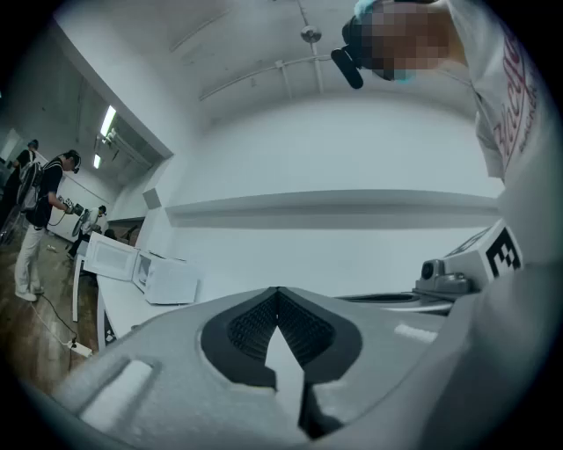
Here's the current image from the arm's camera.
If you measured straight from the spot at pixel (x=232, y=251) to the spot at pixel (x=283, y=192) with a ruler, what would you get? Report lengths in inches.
That's roughly 20.4 in.
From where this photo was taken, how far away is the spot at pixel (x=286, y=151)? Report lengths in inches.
The spot at pixel (x=286, y=151) sits about 34.8 in away.
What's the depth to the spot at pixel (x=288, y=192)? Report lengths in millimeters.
Its depth is about 728 mm.
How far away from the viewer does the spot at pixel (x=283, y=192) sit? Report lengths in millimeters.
736 mm.
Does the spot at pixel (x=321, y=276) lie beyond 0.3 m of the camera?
yes
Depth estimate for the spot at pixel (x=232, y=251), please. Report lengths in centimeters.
Depth: 85.9 cm.
